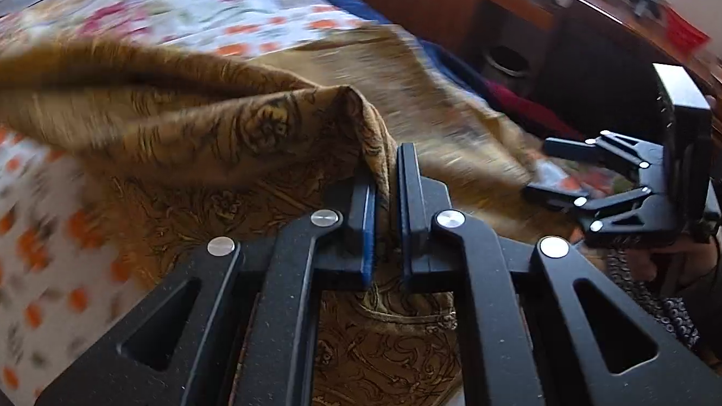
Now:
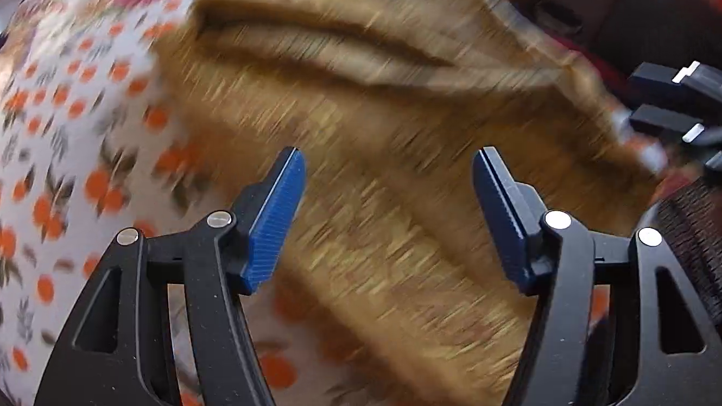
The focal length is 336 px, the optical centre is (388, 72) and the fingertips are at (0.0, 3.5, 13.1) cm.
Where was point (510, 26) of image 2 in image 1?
[440, 88]
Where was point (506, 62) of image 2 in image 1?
[435, 121]
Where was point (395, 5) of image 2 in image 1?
[335, 69]
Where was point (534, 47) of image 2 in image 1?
[462, 105]
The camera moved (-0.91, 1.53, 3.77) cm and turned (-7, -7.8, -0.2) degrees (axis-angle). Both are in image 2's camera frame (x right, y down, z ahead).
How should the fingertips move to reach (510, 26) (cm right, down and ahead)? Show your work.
In image 1: (440, 88)
Lens distortion: too large to triangulate
Depth by eye ≈ 27.6 cm
Right of the camera ≈ 10.6 cm
Down from the camera ≈ -4.0 cm
From the fingertips = (right, down, depth) − fingertips = (10.6, -4.0, 27.6) − (0.0, 3.5, 13.1) = (10.6, -7.5, 14.5) cm
Between the fingers? no
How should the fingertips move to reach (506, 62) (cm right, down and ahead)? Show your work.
In image 1: (435, 121)
Lens distortion: too large to triangulate
Depth by eye ≈ 25.1 cm
Right of the camera ≈ 9.2 cm
Down from the camera ≈ -0.8 cm
From the fingertips = (right, down, depth) − fingertips = (9.2, -0.8, 25.1) − (0.0, 3.5, 13.1) = (9.2, -4.3, 12.0) cm
Between the fingers? no
